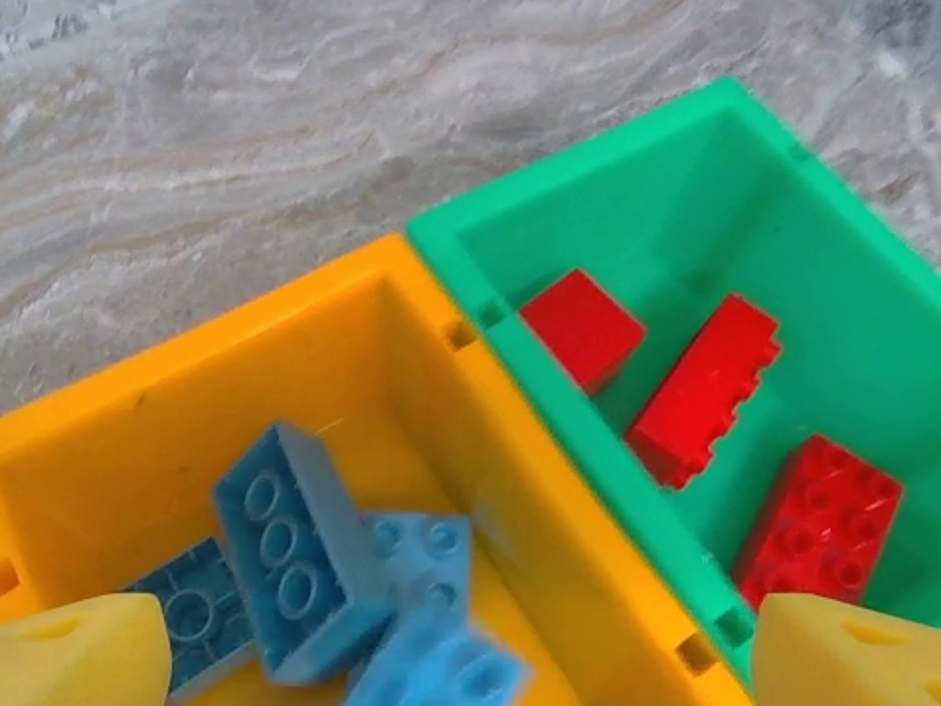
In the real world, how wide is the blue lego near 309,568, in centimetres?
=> 3.6cm
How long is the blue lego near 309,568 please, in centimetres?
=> 6.7cm
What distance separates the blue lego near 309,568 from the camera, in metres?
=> 0.195m
